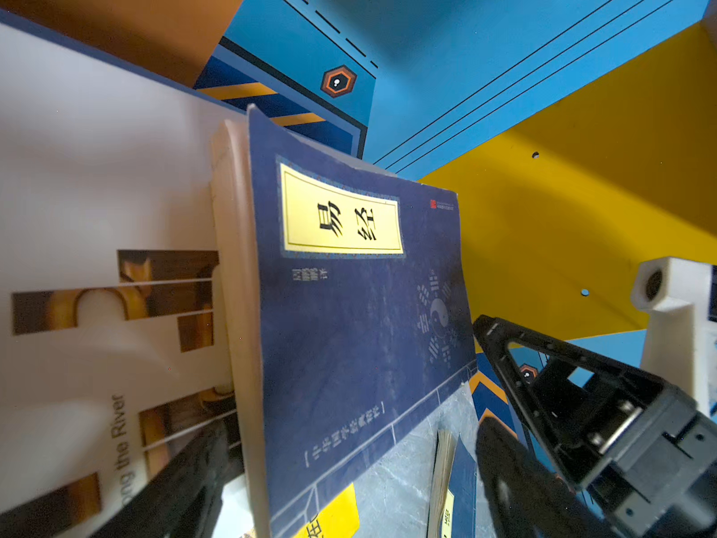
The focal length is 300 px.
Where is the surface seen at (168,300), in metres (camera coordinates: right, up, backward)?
(-0.071, -0.011, -0.111)

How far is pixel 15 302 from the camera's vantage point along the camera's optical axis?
8.2cm

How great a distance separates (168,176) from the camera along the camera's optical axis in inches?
4.80

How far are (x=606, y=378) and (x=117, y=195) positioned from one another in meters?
0.232

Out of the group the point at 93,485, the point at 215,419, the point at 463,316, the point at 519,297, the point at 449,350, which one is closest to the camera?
the point at 93,485

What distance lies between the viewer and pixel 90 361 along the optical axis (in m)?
0.091

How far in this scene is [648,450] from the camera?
14.7 centimetres

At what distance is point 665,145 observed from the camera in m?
0.237

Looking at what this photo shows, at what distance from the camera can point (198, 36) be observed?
28.8 cm

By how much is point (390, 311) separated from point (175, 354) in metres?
0.100

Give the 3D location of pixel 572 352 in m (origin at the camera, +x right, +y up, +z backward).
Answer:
(0.116, -0.042, -0.165)

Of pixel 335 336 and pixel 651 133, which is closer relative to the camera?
pixel 335 336

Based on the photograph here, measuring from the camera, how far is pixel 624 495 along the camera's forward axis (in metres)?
0.149

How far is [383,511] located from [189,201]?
418 millimetres

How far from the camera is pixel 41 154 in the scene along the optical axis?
94 millimetres

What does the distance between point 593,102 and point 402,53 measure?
210 mm

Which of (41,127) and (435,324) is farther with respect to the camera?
(435,324)
